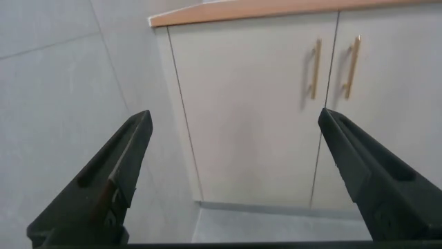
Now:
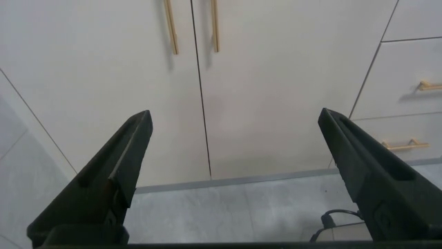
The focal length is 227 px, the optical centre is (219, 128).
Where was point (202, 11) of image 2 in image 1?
[338, 68]
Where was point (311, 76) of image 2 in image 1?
[424, 121]
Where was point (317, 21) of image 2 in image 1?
[438, 76]
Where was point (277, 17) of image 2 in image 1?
[400, 73]
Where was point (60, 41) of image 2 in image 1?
[231, 85]
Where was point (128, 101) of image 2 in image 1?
[262, 130]
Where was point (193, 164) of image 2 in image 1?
[297, 188]
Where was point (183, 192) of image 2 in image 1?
[277, 214]
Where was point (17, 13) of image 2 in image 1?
[212, 68]
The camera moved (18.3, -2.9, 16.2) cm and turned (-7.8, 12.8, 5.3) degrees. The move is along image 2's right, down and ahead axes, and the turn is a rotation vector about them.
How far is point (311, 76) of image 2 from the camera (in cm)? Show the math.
Match in image 1: (424, 121)
Lens distortion: too large to triangulate
Depth by eye ~ 53.2 cm
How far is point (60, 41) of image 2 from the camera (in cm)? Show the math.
Match in image 1: (231, 85)
Lens distortion: small
Without the rotation = (231, 85) rotated by (7.8, -12.8, -5.3) degrees = (174, 52)
Disparity in x = 174 - 60 = 114 px
Pixels from centre = 174 - 219 = -45 px
Depth = (focal length * move right - pixels from centre * move ahead) / disparity = (227 * 18.3 - (-45) * 16.2) / 114 = (4154.1 - (-729)) / 114 = 4883.1 / 114 = 42.8 cm
